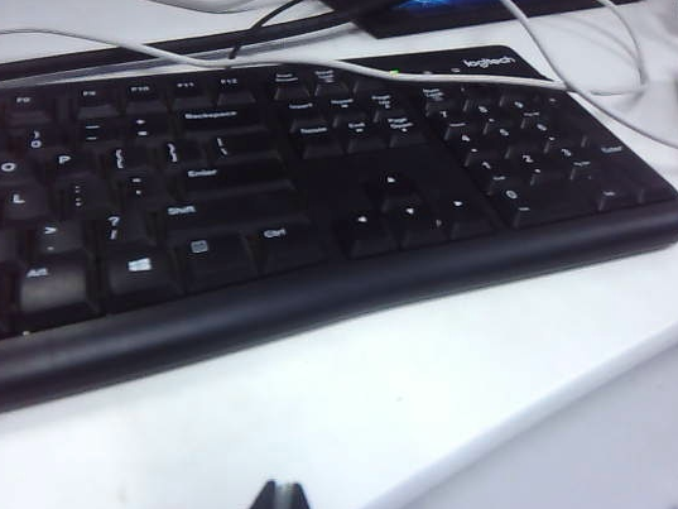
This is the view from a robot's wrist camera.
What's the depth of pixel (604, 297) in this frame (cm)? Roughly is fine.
I'd estimate 20 cm.
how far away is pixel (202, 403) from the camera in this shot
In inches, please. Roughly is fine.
Approximately 6 in.
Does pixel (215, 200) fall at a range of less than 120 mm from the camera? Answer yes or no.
No
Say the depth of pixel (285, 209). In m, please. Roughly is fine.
0.19 m, roughly.
